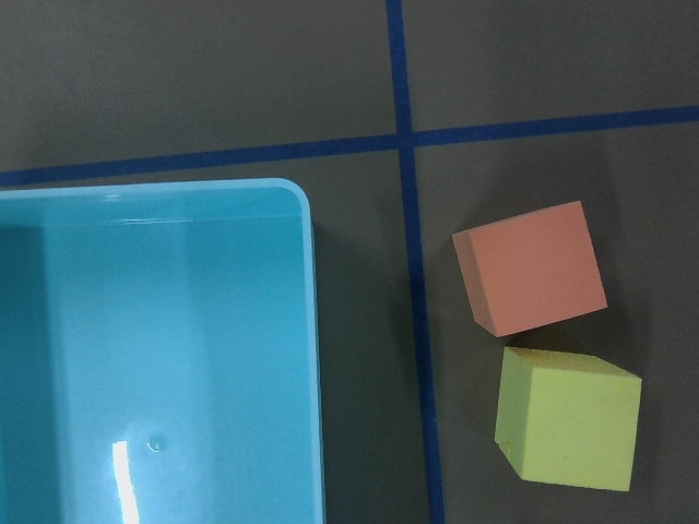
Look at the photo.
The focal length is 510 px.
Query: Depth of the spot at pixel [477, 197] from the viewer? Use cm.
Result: 33.2 centimeters.
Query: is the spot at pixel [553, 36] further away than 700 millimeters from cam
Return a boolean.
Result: False
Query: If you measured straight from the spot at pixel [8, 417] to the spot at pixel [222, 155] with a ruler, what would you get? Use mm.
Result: It comes to 233 millimeters.
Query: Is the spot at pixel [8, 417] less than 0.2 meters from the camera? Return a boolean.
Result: False
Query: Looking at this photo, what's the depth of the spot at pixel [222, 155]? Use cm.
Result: It's roughly 33.8 centimeters from the lens.
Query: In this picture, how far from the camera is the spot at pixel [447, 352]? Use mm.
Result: 337 millimeters from the camera.
